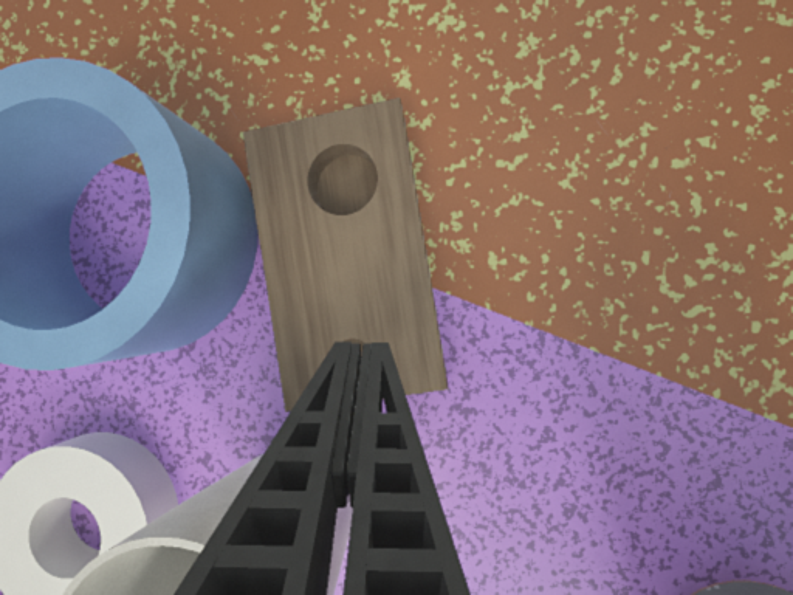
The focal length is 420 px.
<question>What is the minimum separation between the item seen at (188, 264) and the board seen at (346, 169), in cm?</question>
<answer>0.6</answer>
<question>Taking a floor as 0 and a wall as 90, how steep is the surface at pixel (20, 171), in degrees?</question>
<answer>90</answer>
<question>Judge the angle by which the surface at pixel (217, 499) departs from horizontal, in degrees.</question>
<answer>86</answer>
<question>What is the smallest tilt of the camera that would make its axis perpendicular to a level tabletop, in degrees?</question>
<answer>7</answer>
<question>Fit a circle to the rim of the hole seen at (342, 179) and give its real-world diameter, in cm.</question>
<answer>2.7</answer>
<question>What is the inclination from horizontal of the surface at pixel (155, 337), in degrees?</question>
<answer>90</answer>
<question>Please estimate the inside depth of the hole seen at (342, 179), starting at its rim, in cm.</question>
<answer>1.2</answer>
